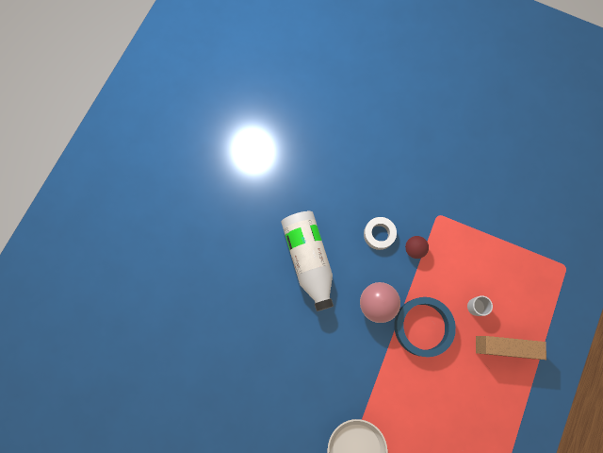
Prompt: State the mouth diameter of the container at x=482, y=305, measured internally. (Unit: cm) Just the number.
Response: 3

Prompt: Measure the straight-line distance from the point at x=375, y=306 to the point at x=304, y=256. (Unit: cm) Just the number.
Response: 14

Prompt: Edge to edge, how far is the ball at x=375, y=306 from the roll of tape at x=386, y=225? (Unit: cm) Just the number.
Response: 6

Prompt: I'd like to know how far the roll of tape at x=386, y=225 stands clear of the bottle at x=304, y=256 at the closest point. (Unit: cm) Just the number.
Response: 8

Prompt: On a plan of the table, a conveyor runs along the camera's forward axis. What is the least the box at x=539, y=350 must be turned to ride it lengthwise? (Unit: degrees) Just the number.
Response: 88

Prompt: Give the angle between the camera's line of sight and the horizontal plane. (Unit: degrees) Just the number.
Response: 77

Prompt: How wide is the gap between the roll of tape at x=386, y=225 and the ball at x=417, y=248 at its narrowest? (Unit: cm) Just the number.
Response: 2

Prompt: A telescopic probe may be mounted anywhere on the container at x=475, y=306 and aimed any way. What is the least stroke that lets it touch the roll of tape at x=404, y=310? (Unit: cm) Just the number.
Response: 3

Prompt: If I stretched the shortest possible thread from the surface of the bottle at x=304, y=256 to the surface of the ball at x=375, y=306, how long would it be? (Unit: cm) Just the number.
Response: 4

